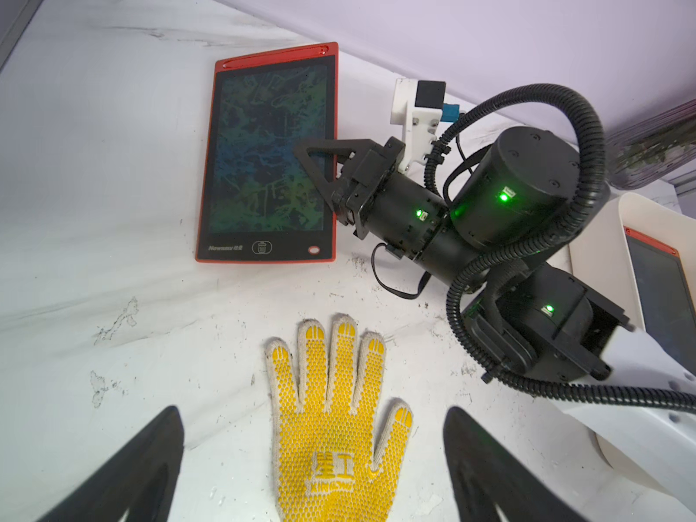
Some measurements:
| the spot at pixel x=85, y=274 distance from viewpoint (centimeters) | 24.7 |
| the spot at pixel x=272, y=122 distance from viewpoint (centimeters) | 30.6 |
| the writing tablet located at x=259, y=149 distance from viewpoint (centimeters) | 30.0 |
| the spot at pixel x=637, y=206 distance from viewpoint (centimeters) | 48.9 |
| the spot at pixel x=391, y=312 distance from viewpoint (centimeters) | 35.5 |
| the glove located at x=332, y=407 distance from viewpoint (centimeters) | 29.3 |
